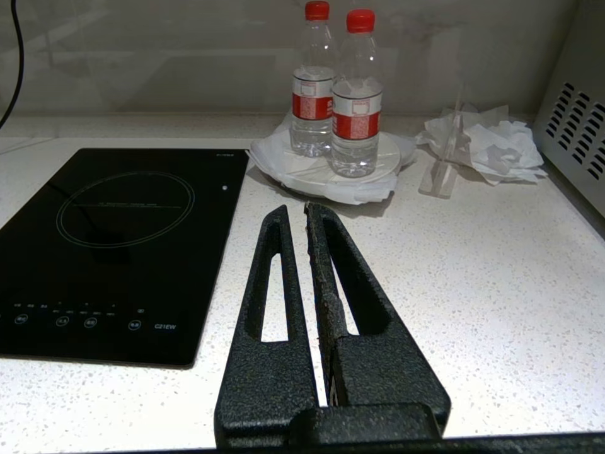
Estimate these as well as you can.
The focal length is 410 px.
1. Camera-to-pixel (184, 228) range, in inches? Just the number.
20.3
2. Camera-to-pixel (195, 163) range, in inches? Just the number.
25.6
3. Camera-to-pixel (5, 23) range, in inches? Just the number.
25.0
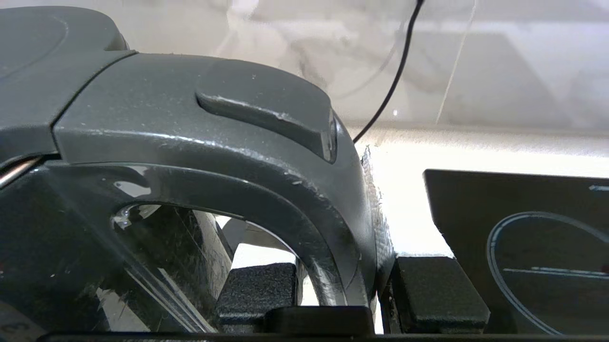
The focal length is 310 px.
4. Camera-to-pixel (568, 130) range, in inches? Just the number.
20.3
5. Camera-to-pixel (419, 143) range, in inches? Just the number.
21.5
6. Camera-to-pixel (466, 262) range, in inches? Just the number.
16.2
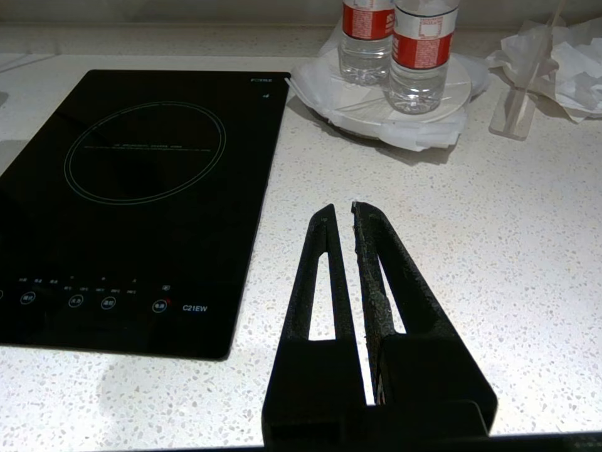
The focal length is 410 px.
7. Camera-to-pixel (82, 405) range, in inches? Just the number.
12.0
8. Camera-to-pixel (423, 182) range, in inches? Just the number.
17.1
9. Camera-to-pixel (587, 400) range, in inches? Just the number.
11.1
